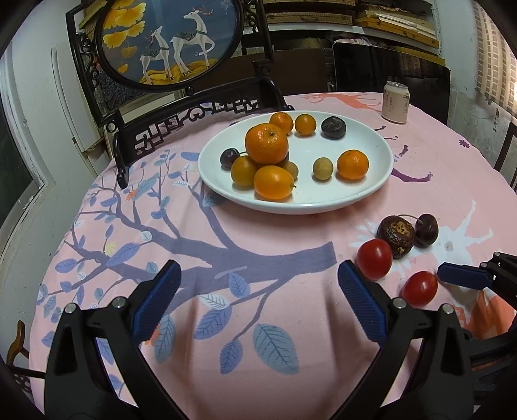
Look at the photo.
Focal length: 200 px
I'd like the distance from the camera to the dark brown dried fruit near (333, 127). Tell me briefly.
0.283 metres, roughly.

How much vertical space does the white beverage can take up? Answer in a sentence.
Its top is 0.084 metres up.

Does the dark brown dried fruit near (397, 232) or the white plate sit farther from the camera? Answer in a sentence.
The white plate is farther.

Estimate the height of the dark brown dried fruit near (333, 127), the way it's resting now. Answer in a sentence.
Its top is 0.030 metres up.

